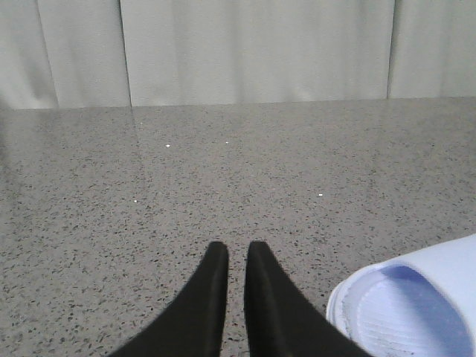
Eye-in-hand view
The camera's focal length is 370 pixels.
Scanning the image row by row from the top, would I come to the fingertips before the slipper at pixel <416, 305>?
Yes

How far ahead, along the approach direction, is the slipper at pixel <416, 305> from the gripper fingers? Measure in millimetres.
53 millimetres

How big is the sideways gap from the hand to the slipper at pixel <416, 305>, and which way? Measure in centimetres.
Right by 9.2 centimetres

